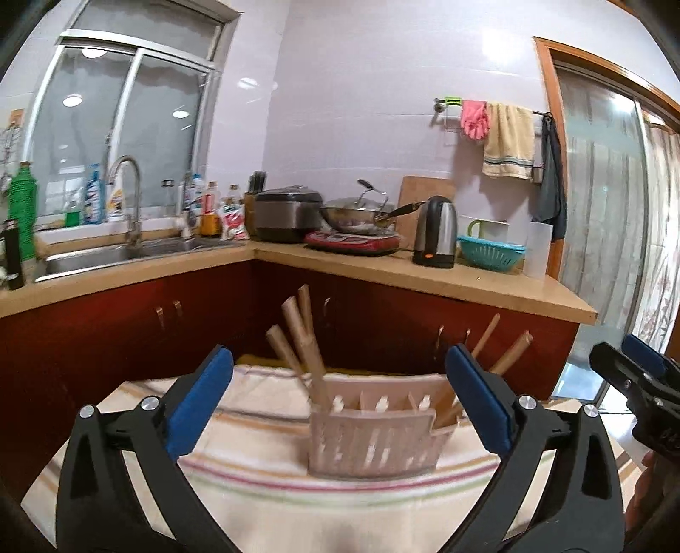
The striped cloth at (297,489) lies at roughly 25.3 centimeters from the camera.
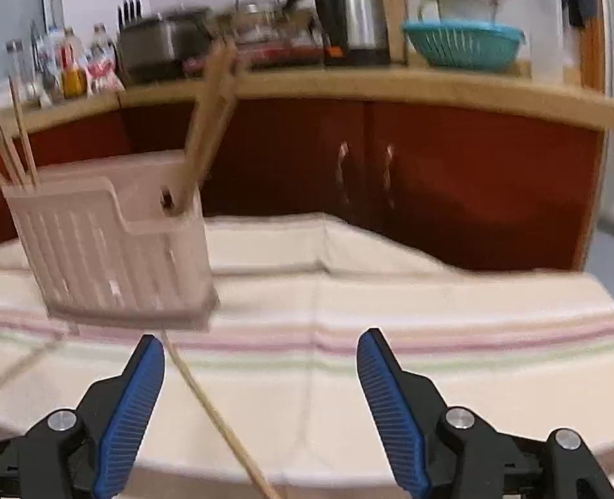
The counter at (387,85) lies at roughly 55.3 centimeters from the camera.
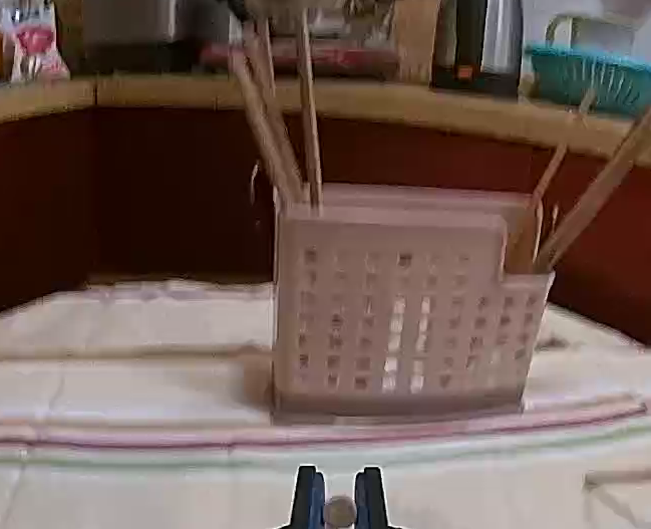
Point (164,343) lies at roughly 51.6 centimeters from the camera.
